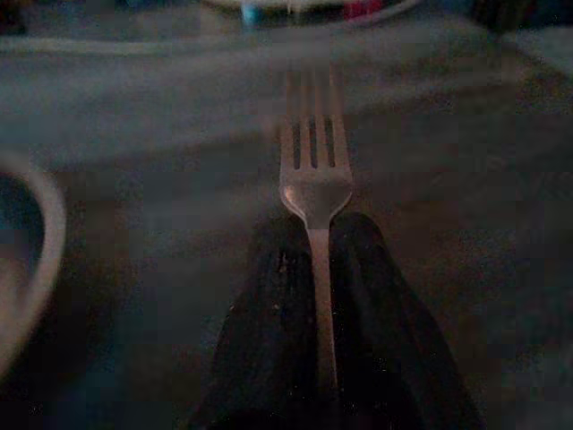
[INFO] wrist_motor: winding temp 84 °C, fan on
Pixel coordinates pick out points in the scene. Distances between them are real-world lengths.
**Question:** I'd like to know the distance between the point at [105, 27] and the point at [381, 32]. Answer in a sentence.
**Answer:** The point at [381, 32] lies at a distance from the point at [105, 27] of about 22.8 centimetres.

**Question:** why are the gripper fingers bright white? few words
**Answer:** They're black, not white.

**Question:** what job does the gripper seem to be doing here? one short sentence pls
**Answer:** It seems to be picking up or placing a fork at a table.

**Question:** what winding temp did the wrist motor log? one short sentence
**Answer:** The wrist motor logged a winding temp of 84 °C.

**Question:** What distance separates the fork at [314, 180] from the camera? Answer in a sentence.
**Answer:** The camera sees the fork at [314, 180] at a depth of 12.3 centimetres.

**Question:** depth of the point at [141, 68]
Answer in a sentence.
**Answer:** In camera coordinates, the point at [141, 68] has a depth of 23.8 centimetres.

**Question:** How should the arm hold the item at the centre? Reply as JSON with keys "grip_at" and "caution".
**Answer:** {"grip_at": "the thin handle, from both sides", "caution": "keep the prongs clear of nearby dishes"}

